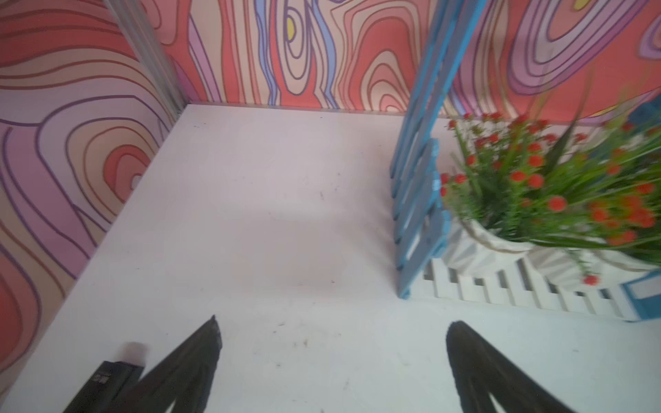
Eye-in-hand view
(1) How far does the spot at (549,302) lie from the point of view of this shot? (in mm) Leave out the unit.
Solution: 291
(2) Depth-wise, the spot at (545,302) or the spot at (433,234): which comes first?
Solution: spot at (433,234)
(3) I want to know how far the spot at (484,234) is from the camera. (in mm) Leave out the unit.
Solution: 241
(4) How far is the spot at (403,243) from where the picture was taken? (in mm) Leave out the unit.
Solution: 292
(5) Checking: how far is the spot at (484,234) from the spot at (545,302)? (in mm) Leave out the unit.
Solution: 149
